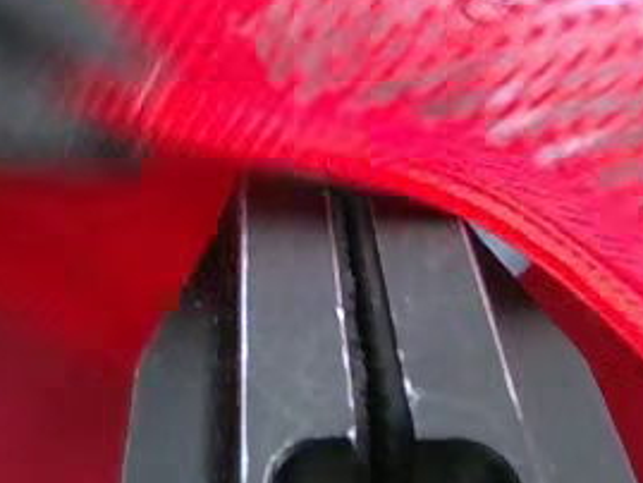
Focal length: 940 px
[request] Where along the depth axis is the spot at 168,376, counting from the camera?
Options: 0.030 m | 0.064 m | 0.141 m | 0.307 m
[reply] 0.064 m
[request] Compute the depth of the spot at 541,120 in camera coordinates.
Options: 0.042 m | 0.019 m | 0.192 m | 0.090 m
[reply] 0.090 m
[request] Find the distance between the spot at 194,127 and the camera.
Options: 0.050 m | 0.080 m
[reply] 0.080 m
